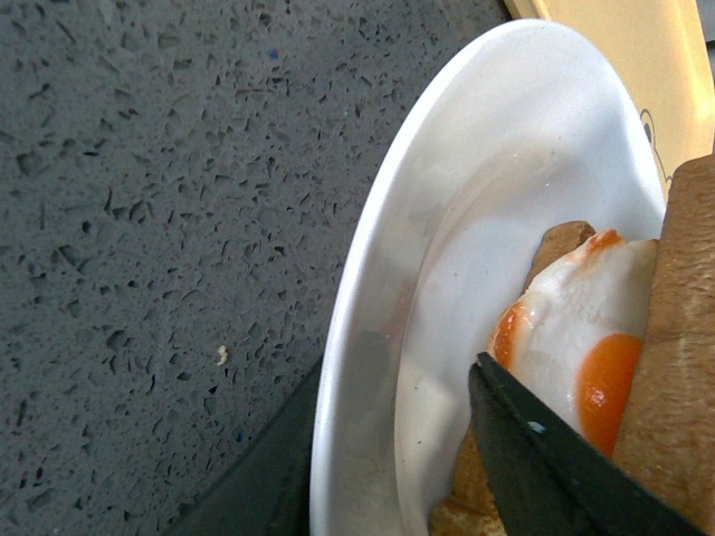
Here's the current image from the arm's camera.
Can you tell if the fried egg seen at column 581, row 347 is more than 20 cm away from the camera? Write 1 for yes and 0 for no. 0
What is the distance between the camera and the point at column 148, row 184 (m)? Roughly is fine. Approximately 0.08 m.
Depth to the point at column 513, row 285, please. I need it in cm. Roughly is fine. Approximately 14 cm.
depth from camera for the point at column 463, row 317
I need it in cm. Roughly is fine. Approximately 13 cm.
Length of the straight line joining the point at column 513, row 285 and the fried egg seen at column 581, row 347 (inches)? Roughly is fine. Approximately 1 in.
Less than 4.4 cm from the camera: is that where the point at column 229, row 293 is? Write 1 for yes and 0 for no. 0
